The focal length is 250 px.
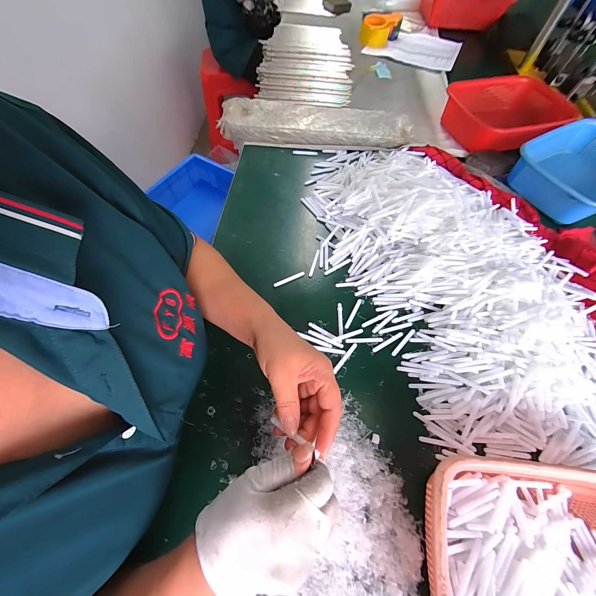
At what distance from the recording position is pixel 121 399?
0.176 metres

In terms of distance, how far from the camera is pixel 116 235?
194mm

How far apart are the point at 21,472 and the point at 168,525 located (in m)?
0.217

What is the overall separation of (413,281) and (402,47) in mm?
938

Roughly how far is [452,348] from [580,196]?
0.412m

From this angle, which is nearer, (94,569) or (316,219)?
(94,569)

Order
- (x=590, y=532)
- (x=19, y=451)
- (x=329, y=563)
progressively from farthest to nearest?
(x=590, y=532), (x=329, y=563), (x=19, y=451)

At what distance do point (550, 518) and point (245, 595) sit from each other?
0.350 meters

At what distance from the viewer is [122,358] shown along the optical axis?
6.77 inches

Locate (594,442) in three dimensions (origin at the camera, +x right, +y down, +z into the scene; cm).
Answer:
(39.7, 19.4, 33.7)

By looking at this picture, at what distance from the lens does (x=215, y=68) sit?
46.91 inches

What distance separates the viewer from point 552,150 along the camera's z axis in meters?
0.625

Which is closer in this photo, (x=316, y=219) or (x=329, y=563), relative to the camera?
(x=329, y=563)

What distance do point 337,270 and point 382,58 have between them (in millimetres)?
825

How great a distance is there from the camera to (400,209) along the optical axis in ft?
1.514

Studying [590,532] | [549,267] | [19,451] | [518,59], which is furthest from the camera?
[518,59]

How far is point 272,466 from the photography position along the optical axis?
22.4 cm

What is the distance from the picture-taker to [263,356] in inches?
10.13

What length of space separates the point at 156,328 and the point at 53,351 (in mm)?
76

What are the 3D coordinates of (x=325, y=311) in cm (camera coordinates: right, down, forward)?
(4.5, 2.2, 42.1)

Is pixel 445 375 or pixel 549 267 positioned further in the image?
pixel 549 267

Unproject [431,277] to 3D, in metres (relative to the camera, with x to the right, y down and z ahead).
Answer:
(0.229, -0.036, 0.431)

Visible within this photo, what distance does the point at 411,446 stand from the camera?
338 millimetres
